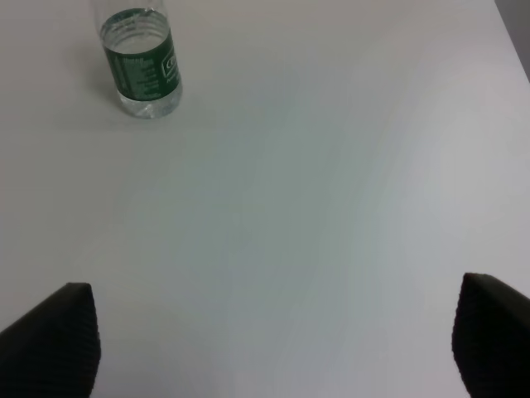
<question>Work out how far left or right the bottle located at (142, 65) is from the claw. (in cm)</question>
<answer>Should be 10.4 cm left.</answer>
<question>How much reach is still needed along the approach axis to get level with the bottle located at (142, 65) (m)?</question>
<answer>Approx. 0.333 m.</answer>
